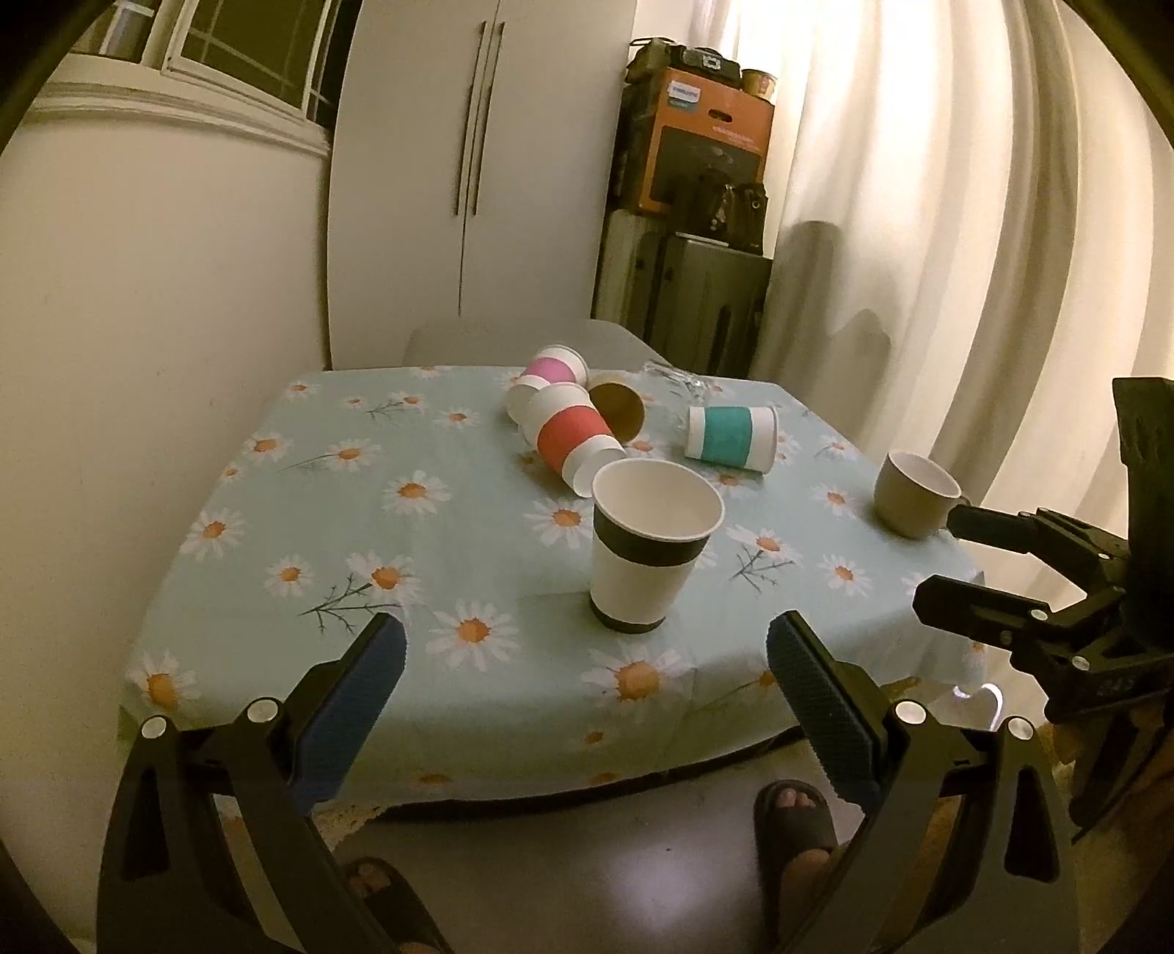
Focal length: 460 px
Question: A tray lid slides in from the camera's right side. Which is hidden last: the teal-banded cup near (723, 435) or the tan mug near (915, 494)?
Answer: the teal-banded cup

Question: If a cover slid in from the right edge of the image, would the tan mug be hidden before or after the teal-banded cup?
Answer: before

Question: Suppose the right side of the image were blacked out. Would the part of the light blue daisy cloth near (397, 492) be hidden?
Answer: no

